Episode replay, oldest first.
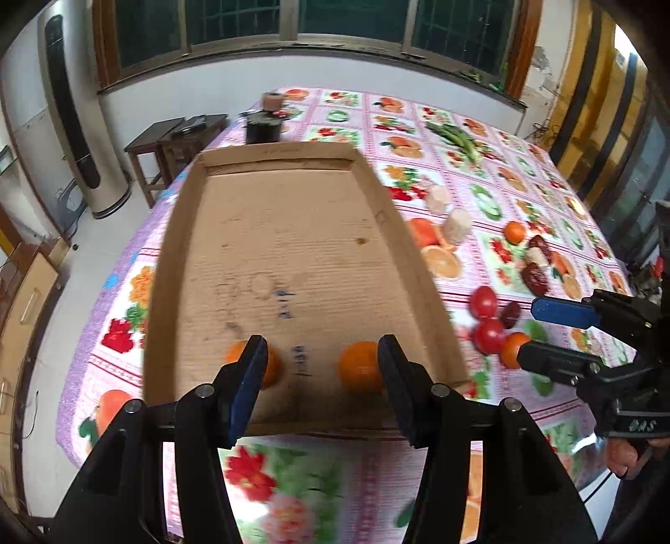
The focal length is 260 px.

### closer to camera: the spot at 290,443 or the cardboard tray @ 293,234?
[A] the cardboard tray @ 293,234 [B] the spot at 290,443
B

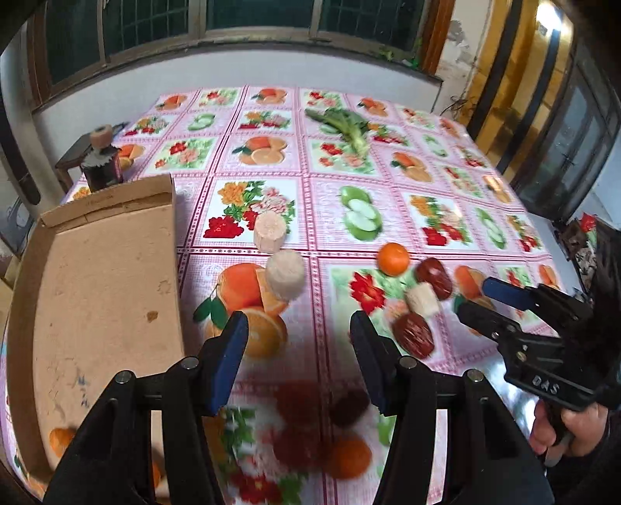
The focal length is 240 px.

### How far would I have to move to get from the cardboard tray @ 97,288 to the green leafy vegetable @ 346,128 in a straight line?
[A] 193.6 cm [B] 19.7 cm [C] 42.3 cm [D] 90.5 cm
C

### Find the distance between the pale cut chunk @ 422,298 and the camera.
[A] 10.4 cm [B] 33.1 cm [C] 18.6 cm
C

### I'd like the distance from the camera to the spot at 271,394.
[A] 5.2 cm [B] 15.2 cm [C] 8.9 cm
B

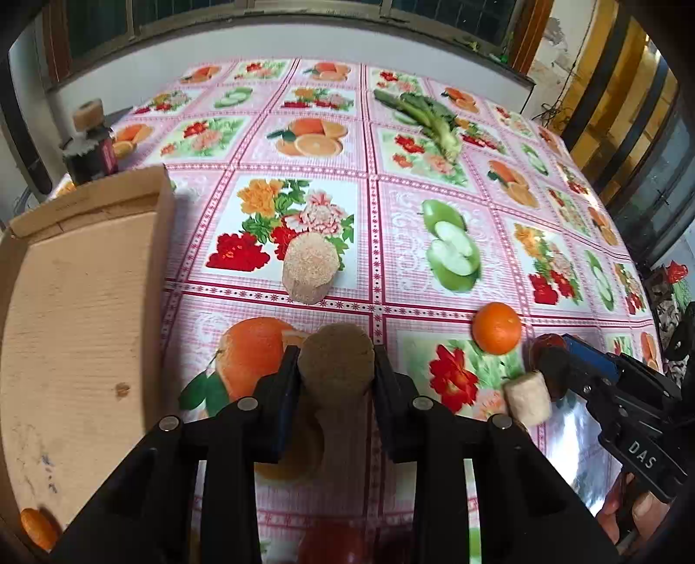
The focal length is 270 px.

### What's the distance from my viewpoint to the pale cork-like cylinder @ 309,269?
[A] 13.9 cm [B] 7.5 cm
A

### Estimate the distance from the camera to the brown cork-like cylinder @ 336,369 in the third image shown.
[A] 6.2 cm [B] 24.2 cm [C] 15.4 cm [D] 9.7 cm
D

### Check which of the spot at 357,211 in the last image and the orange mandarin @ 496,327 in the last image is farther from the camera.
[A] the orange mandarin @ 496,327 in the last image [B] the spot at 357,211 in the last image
B

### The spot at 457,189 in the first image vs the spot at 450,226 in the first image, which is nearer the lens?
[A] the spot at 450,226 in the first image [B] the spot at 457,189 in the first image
A

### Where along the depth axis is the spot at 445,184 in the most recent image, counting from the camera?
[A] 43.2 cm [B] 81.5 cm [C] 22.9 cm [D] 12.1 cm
C

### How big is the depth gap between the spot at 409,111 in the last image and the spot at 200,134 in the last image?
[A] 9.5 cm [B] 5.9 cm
B

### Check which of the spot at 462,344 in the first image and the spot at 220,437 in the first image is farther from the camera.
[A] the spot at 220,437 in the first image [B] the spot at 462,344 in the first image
B

